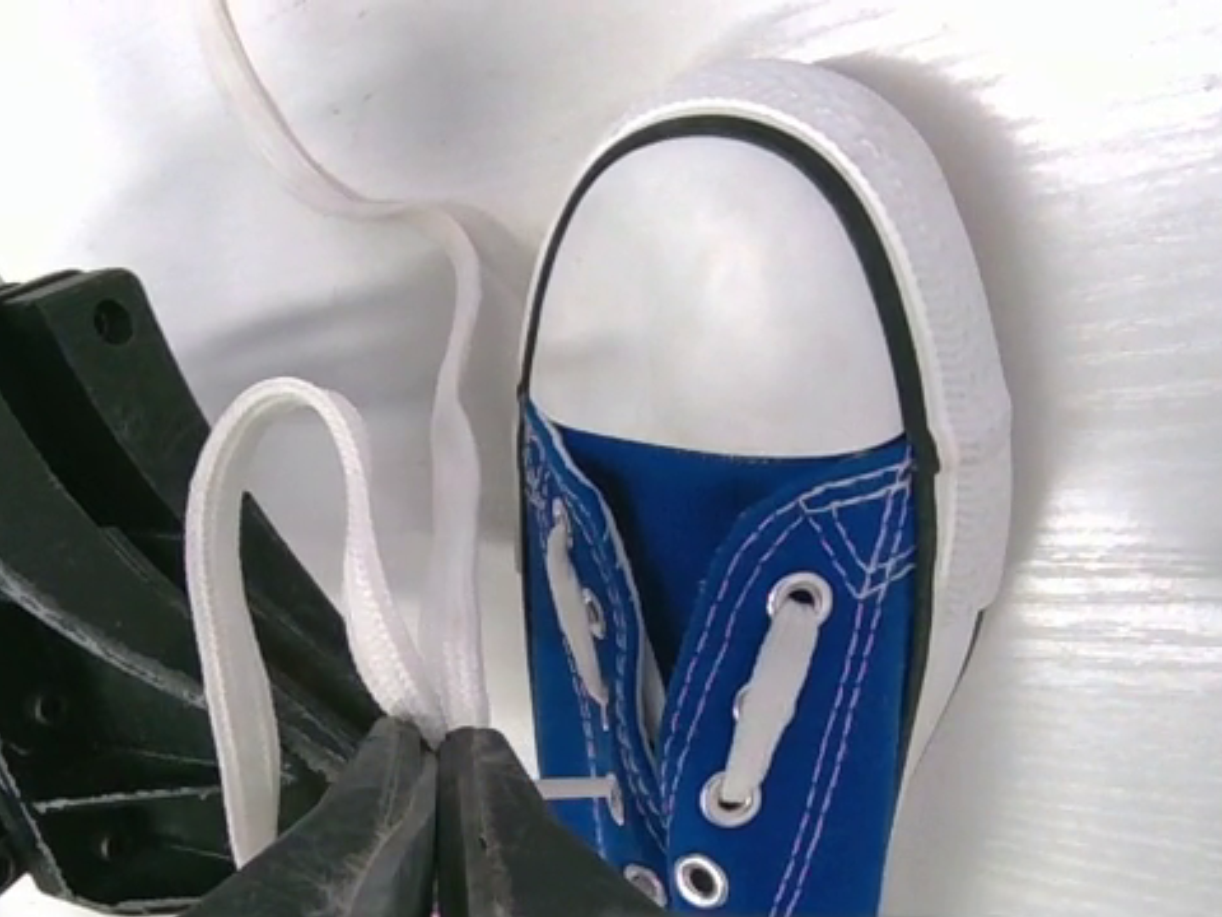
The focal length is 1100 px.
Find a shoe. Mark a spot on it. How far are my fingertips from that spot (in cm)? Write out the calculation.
Where the fingertips would meet: pixel (438, 742), depth: about 14.9 cm
Shoe: pixel (762, 383), depth: about 15.8 cm
Ahead = object depth - fingertip depth = 15.8 - 14.9 = 0.9 cm
Right of the fingertips: about 4.7 cm
Down from the fingertips: about -5.0 cm
Straight-line distance = sqrt(ahead^2 + right^2 + down^2) = sqrt(0.9^2 + 4.7^2 + (-5.0)^2) = 6.9 cm
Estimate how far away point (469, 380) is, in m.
0.247
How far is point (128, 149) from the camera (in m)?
0.305
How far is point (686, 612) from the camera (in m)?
0.181
